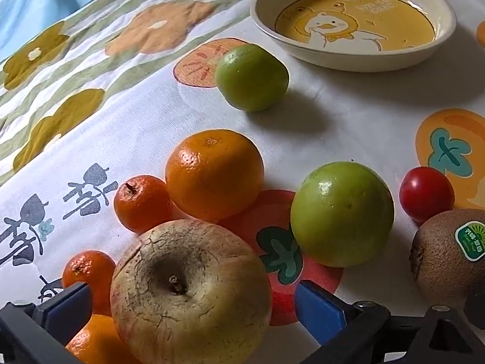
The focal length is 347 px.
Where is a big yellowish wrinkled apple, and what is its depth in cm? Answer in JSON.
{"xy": [190, 299], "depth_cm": 13.1}
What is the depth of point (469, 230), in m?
0.124
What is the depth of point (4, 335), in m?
0.082
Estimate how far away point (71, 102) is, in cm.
70.7
